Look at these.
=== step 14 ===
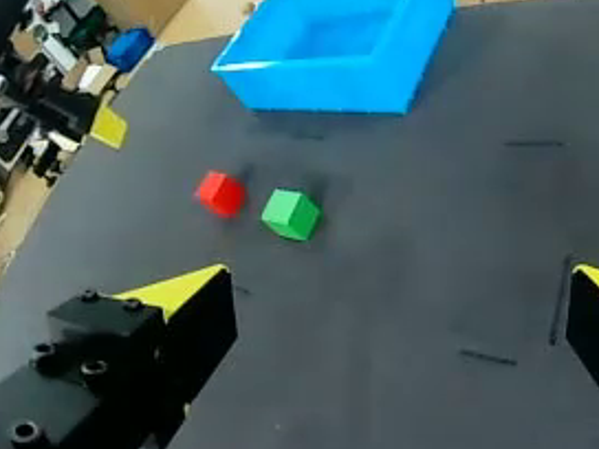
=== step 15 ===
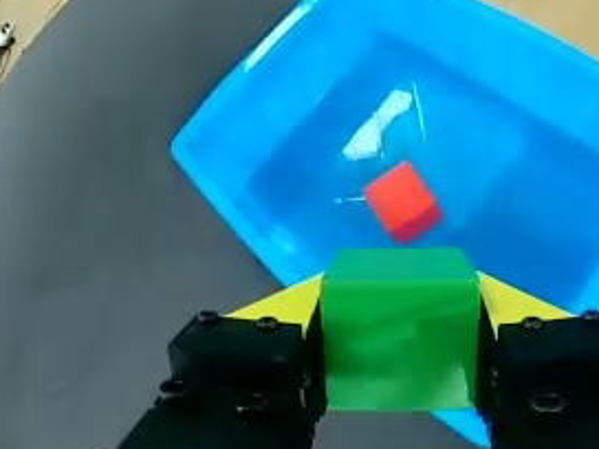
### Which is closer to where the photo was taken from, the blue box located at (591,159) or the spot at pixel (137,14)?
blue box located at (591,159)

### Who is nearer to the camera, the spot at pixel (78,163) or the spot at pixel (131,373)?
spot at pixel (131,373)

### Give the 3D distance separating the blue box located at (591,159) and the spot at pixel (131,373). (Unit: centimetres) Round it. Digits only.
34

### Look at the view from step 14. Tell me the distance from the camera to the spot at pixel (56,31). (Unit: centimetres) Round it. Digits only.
369

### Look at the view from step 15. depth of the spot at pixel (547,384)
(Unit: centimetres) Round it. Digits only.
7

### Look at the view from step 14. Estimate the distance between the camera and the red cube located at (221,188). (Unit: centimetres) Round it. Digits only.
44

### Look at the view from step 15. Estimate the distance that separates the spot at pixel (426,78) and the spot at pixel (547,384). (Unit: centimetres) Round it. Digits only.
24

